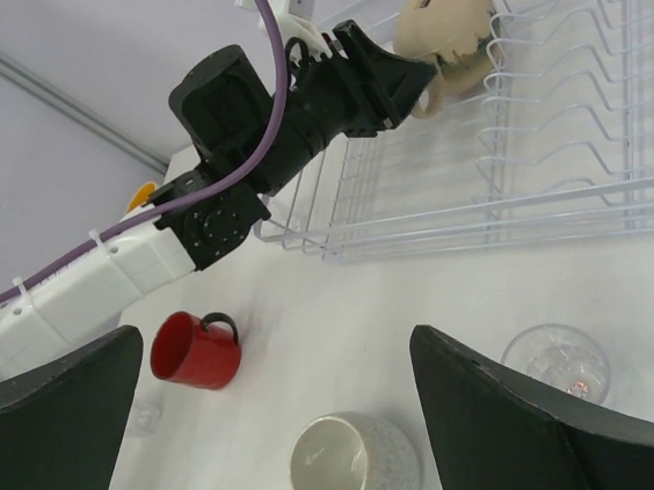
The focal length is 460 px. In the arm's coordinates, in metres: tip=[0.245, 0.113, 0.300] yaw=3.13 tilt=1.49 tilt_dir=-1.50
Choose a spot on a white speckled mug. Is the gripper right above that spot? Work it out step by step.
White speckled mug: at (354, 463)
Where the gripper would land: (538, 461)
Offset right in the image: about -0.155 m
Offset up in the image: about 0.017 m
Image right, in the arm's axes = (cos(yaw), sin(yaw)) = (cos(3.13), sin(3.13)) = (-1.000, 0.012)
Image up, in the arm's axes = (-sin(yaw), cos(yaw)) = (-0.012, -1.000)
Move = offset right * image right + offset up * image up = -0.155 * (-1.000, 0.012) + 0.017 * (-0.012, -1.000) = (0.155, -0.019) m
Goal = tip + move = (0.245, 0.113) + (0.155, -0.019) = (0.400, 0.094) m
Length of the move = sqrt(0.155^2 + (-0.019)^2) = 0.156 m
Lined up (within 0.02 m)? 0.156 >= 0.02, so no
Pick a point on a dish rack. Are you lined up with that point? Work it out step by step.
Dish rack: at (539, 156)
Where the gripper would land: (538, 461)
Offset right in the image: about 0.079 m
Offset up in the image: about 0.258 m
Image right, in the arm's axes = (cos(yaw), sin(yaw)) = (cos(3.13), sin(3.13)) = (-1.000, 0.012)
Image up, in the arm's axes = (-sin(yaw), cos(yaw)) = (-0.012, -1.000)
Move = offset right * image right + offset up * image up = 0.079 * (-1.000, 0.012) + 0.258 * (-0.012, -1.000) = (-0.082, -0.257) m
Goal = tip + move = (0.245, 0.113) + (-0.082, -0.257) = (0.163, -0.144) m
Length of the move = sqrt((-0.082)^2 + (-0.257)^2) = 0.270 m
Lined up (within 0.02 m)? 0.270 >= 0.02, so no
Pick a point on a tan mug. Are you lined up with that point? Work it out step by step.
Tan mug: at (442, 29)
Where the gripper would land: (538, 461)
Offset right in the image: about 0.053 m, after correcting for the viewing angle (in raw pixels, the point is left of the landing spot)
Offset up in the image: about 0.363 m
Image right, in the arm's axes = (cos(yaw), sin(yaw)) = (cos(3.13), sin(3.13)) = (-1.000, 0.012)
Image up, in the arm's axes = (-sin(yaw), cos(yaw)) = (-0.012, -1.000)
Move = offset right * image right + offset up * image up = 0.053 * (-1.000, 0.012) + 0.363 * (-0.012, -1.000) = (-0.057, -0.362) m
Goal = tip + move = (0.245, 0.113) + (-0.057, -0.362) = (0.188, -0.249) m
Length of the move = sqrt((-0.057)^2 + (-0.362)^2) = 0.366 m
Lined up (within 0.02 m)? 0.366 >= 0.02, so no
